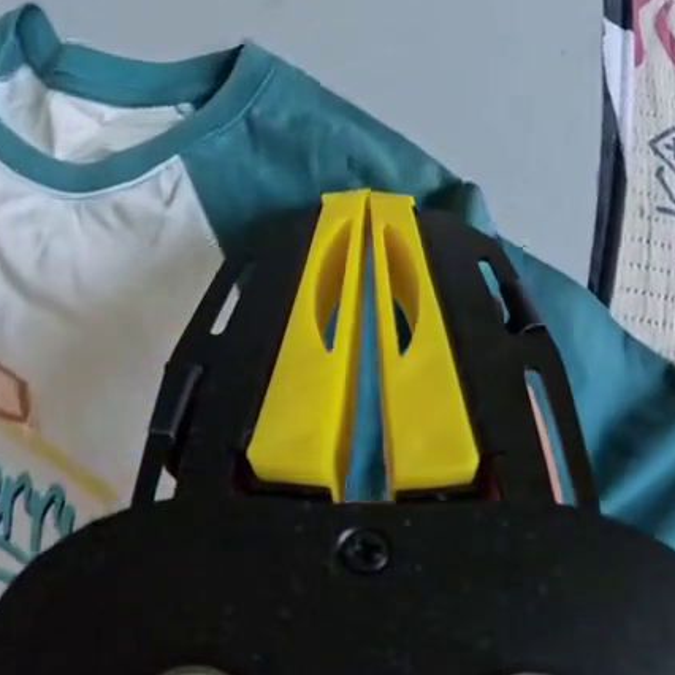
Query: At what distance from the camera does point (599, 358) appear?
Result: 26.8 cm.
Query: Find out if point (213, 156) is farther than 20 cm from the camera
Answer yes or no.
Result: Yes.
Query: Range to point (661, 384)?
Result: 27.7 cm.
Query: Compute the norm of the vector from point (609, 355) to point (428, 89).
Result: 23.6 cm.
Query: How far is point (599, 358) located from point (661, 384)?
Result: 6.5 cm.
Query: Point (213, 156) from point (137, 430), distance?
Result: 19.3 cm.
Query: Work out how far point (194, 184) is from the camera's viewpoint.
Result: 29.4 cm.
Query: Estimate the distance from the camera to point (609, 355).
Result: 27.1 cm.
